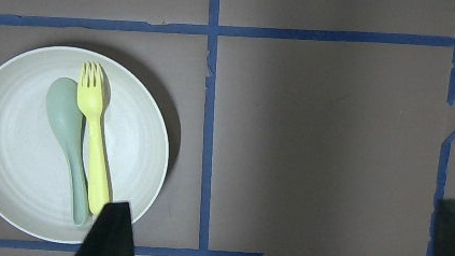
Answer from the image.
lateral correction for the pale-yellow fork at (94, 137): left
the pale-yellow fork at (94, 137) approach depth from the gripper tips (cm): 32.0
